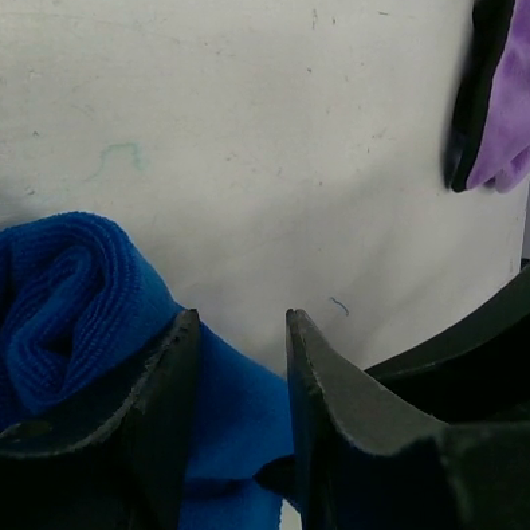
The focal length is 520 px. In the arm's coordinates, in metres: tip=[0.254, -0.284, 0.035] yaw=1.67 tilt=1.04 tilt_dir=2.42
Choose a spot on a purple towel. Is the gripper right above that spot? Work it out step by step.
Purple towel: at (519, 81)
Spot straight below the gripper: (170, 294)
Error right in the picture: about 0.289 m
Error up in the picture: about 0.083 m
Picture right, in the arm's axes = (cos(yaw), sin(yaw)) = (cos(1.67), sin(1.67)) = (-0.099, 0.995)
Picture up, in the arm's axes = (-sin(yaw), cos(yaw)) = (-0.995, -0.099)
Move = error right * picture right + error up * picture up = 0.289 * (-0.099, 0.995) + 0.083 * (-0.995, -0.099) = (-0.111, 0.279) m
Goal = tip + move = (0.254, -0.284) + (-0.111, 0.279) = (0.143, -0.005) m
Distance to move = sqrt((-0.111)^2 + 0.279^2) = 0.300 m
Lined up (within 0.02 m)? 0.300 >= 0.02, so no
